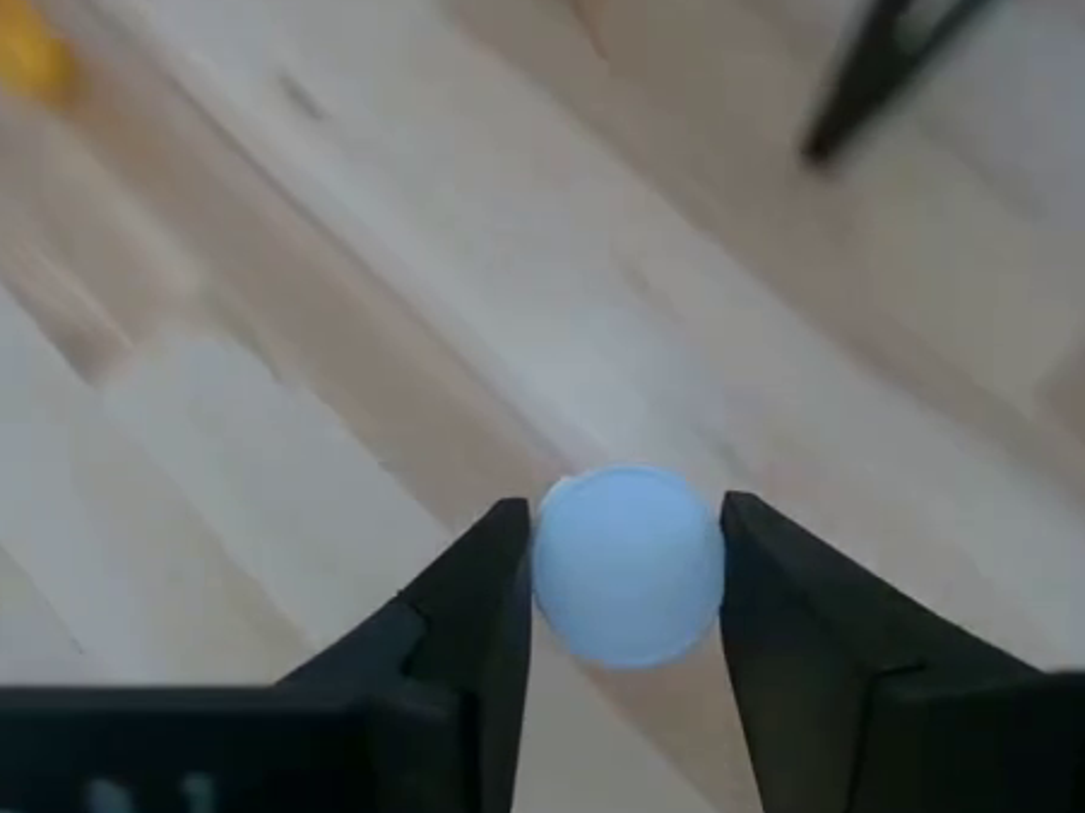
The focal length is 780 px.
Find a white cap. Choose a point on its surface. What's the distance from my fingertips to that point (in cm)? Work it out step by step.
Where the fingertips would meet: pixel (620, 531), depth ≈ 10.9 cm
White cap: pixel (631, 542), depth ≈ 9.9 cm
Forward = object depth - fingertip depth = 9.9 - 10.9 = -1.0 cm
Right of the fingertips ≈ 0.0 cm
Down from the fingertips ≈ 0.0 cm
Distance = sqrt(forward^2 + right^2 + down^2) = sqrt((-1.0)^2 + 0.0^2 + 0.0^2) = 1.0 cm
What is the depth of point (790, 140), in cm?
23.1
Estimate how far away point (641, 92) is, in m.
0.24
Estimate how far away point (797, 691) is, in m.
0.08
